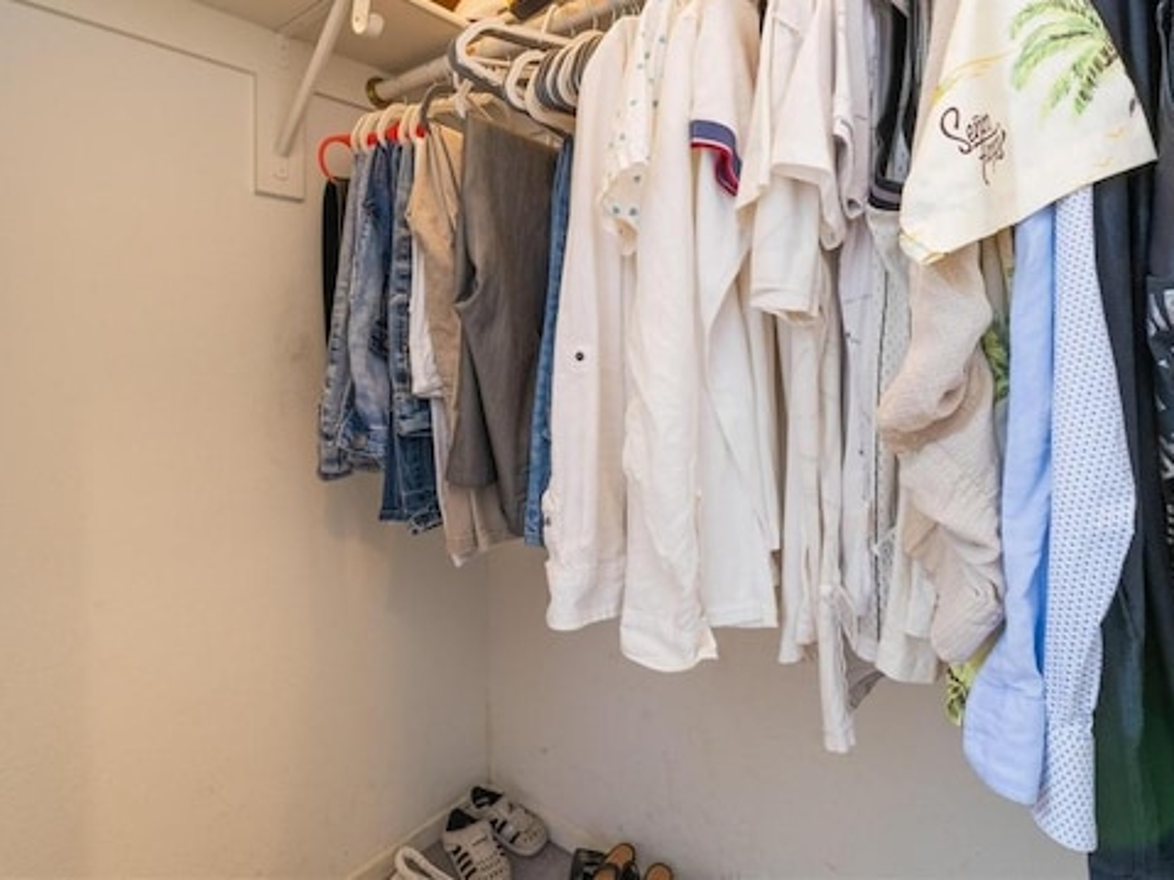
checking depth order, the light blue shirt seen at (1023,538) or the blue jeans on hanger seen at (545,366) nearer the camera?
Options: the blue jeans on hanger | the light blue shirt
the light blue shirt
